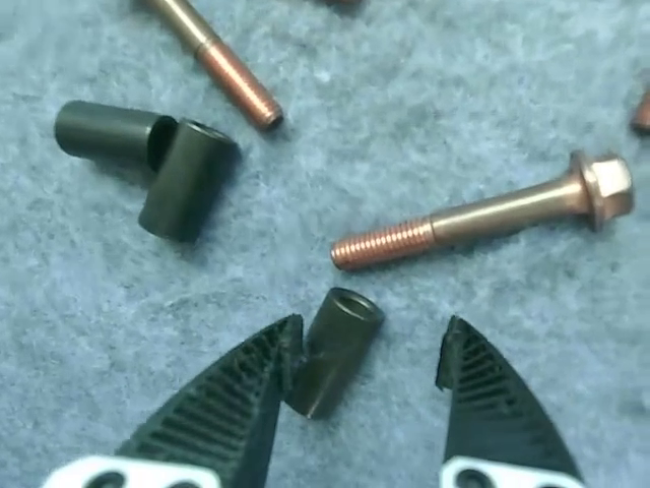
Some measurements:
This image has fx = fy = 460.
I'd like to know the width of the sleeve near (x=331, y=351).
16 mm
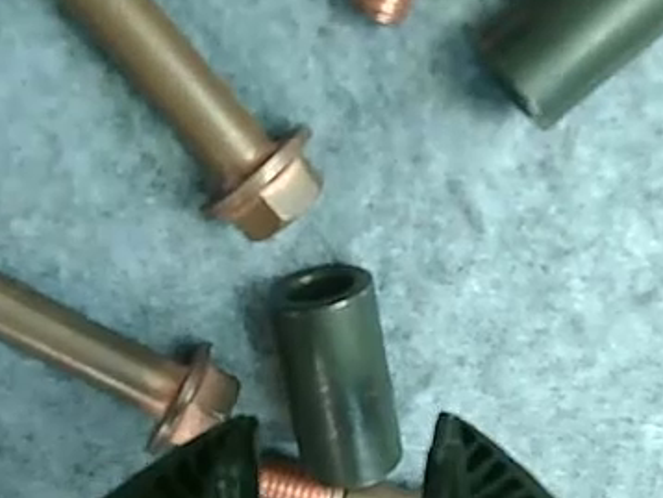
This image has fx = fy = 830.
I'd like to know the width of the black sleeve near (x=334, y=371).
17 mm
